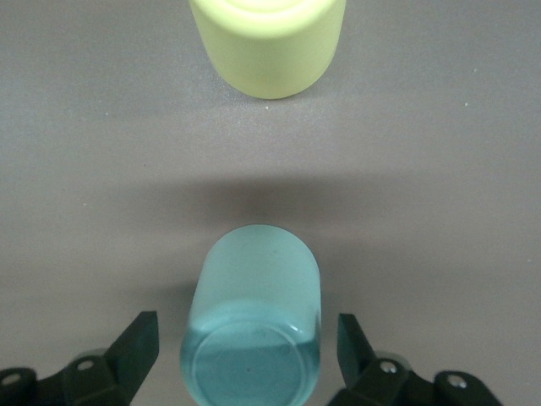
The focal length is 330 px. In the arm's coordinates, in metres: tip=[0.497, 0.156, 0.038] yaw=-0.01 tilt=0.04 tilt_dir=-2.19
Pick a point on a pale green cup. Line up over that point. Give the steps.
Pale green cup: at (253, 325)
Where the gripper would land: (251, 323)
Error right in the image ≈ 0.005 m
Error up in the image ≈ 0.021 m
Image right, in the arm's axes = (cos(yaw), sin(yaw)) = (cos(-0.01), sin(-0.01)) = (1.000, -0.010)
Image up, in the arm's axes = (-sin(yaw), cos(yaw)) = (0.010, 1.000)
Move = error right * image right + error up * image up = 0.005 * (1.000, -0.010) + 0.021 * (0.010, 1.000) = (0.005, 0.021) m
Target = tip + move = (0.497, 0.156) + (0.005, 0.021) = (0.502, 0.177) m
Distance to move = sqrt(0.005^2 + 0.021^2) = 0.022 m
Lined up before the move (within 0.02 m)? 0.022 >= 0.02, so no
